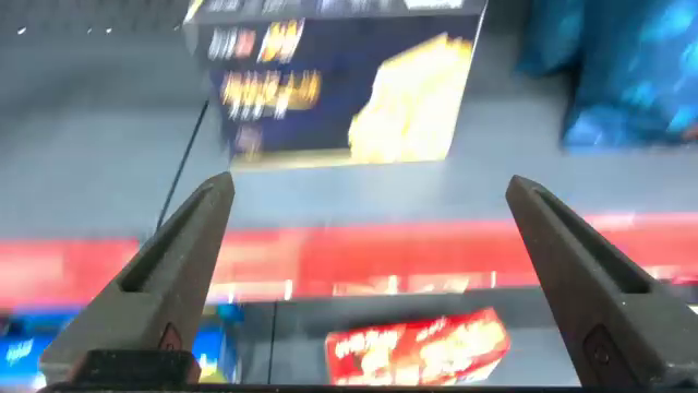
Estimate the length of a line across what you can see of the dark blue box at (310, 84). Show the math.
Physical size ≈ 15.2 cm
Edges: (213, 84), (466, 84)
Size in the image = 466 - 213 = 253 px
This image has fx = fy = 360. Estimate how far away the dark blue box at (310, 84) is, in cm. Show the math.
Distance from the camera = focal length * physical size / size in the image = 360 * 15.2 / 253 = 21.6 cm
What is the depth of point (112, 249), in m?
0.211
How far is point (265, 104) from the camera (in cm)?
22.0
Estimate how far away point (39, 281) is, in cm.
21.7
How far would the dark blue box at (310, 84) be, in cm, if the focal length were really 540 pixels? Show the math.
Distance from the camera = focal length * physical size / size in the image = 540 * 15.2 / 253 = 32.4 cm
